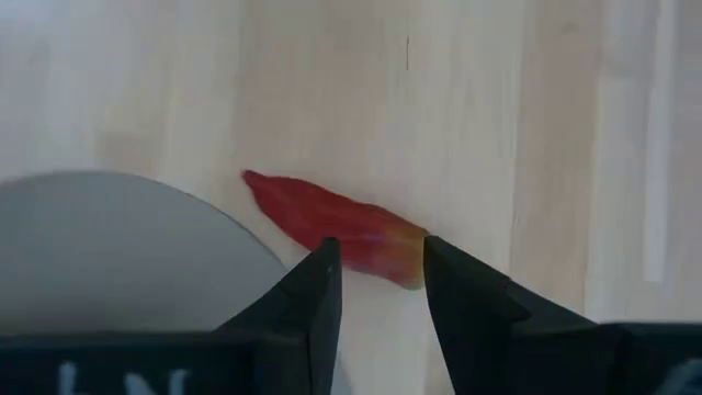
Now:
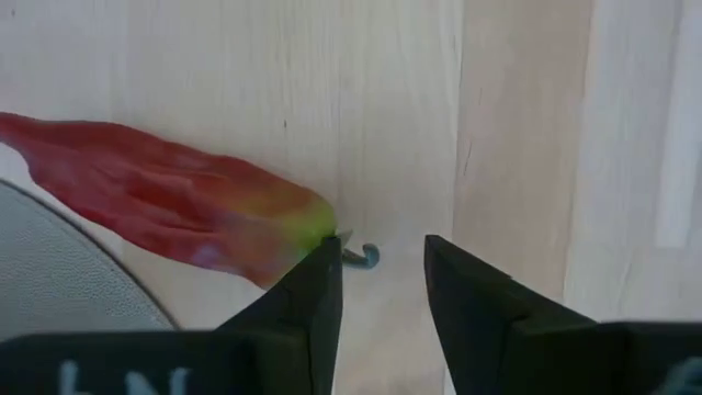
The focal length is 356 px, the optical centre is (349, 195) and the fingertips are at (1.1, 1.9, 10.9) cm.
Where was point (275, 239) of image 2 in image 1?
[404, 256]
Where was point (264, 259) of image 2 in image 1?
[400, 268]
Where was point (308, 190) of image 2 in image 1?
[419, 227]
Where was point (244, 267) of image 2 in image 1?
[388, 272]
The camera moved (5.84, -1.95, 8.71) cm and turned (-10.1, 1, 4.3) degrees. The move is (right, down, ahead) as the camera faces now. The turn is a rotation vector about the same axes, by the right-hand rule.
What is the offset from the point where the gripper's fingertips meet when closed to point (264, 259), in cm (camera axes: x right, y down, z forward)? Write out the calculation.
Match in image 1: (400, 268)
Lens distortion: small
Corrected for the turn = (400, 268) rotated by (10.1, -1, -4.3) degrees = (396, 201)
Disparity in x = 396 - 264 = 132 px
Pixels from centre = 396 - 349 = 47 px
Depth = (focal length * move right - pixels from centre * move ahead) / disparity = (356 * 5.84 - 47 * 8.71) / 132 = (2079.04 - 409.37) / 132 = 1669.67 / 132 = 12.6 cm
Right of the camera = (x - centre x) * depth / focal length = (264 - 349) * 12.6 / 356 = -3.0 cm
Down from the camera = (y - centre y) * depth / focal length = (259 - 195) * 12.6 / 356 = 2.3 cm
From the fingertips = (right, down, depth) - fingertips = (-3.0, 2.3, 12.6) - (1.1, 1.9, 10.9) = (-4.1, 0.4, 1.7) cm
Between the fingers? no
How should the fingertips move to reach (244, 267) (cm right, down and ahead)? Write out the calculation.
Match in image 1: (388, 272)
Lens distortion: small
Corrected for the turn = (388, 272) rotated by (10.1, -1, -4.3) degrees = (384, 205)
Disparity in x = 384 - 244 = 140 px
Pixels from centre = 384 - 349 = 35 px
Depth = (focal length * move right - pixels from centre * move ahead) / disparity = (356 * 5.84 - 35 * 8.71) / 140 = (2079.04 - 304.85) / 140 = 1774.19 / 140 = 12.7 cm
Right of the camera = (x - centre x) * depth / focal length = (244 - 349) * 12.7 / 356 = -3.7 cm
Down from the camera = (y - centre y) * depth / focal length = (267 - 195) * 12.7 / 356 = 2.6 cm
From the fingertips = (right, down, depth) - fingertips = (-3.7, 2.6, 12.7) - (1.1, 1.9, 10.9) = (-4.8, 0.7, 1.8) cm
Between the fingers? maybe
